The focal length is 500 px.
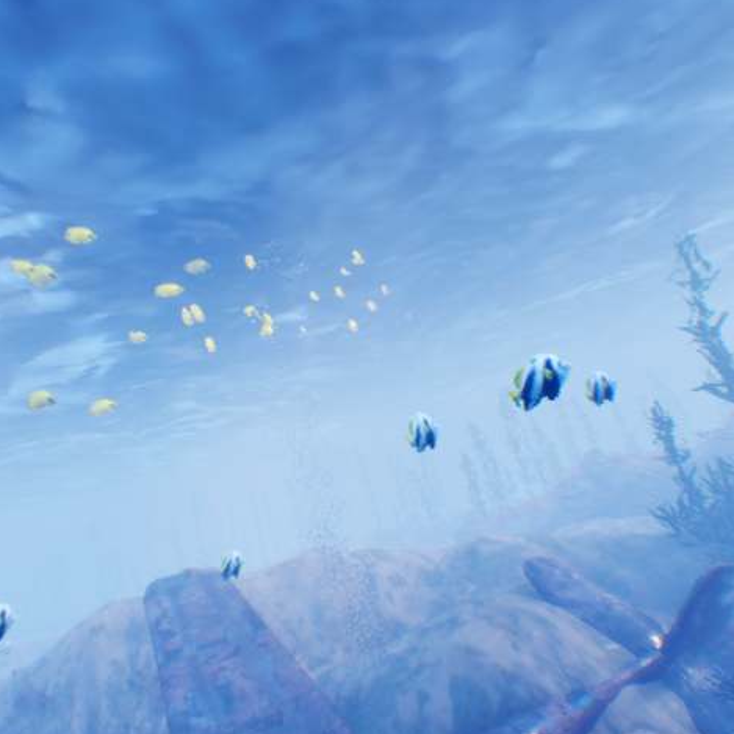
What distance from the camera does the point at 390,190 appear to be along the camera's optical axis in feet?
49.3

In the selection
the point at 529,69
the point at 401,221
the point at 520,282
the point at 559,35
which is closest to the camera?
the point at 559,35

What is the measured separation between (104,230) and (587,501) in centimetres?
2458

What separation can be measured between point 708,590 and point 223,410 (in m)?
32.4

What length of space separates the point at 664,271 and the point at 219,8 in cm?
3221

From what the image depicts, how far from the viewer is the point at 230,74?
9.49 m

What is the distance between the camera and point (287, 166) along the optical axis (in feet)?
41.3

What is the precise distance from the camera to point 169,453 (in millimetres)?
47761

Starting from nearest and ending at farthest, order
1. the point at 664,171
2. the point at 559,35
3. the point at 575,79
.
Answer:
the point at 559,35, the point at 575,79, the point at 664,171

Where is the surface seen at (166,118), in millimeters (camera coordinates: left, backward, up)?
(4164, -9979, 5145)

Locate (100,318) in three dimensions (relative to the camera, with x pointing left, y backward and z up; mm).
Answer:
(9698, -17331, 1771)

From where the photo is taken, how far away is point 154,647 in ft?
29.5

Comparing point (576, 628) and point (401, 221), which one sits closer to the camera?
point (576, 628)

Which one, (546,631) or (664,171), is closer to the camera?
(546,631)

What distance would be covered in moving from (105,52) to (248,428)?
4000 centimetres

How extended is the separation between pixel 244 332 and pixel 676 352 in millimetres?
79410

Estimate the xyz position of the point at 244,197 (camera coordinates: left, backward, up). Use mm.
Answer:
(3345, -13269, 4576)

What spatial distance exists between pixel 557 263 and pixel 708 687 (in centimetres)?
2085

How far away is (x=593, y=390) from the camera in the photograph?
6.88 metres

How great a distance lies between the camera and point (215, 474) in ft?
255

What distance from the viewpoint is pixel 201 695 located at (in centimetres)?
823

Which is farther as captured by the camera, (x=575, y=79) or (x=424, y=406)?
(x=424, y=406)

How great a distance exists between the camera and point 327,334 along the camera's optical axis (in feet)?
86.2
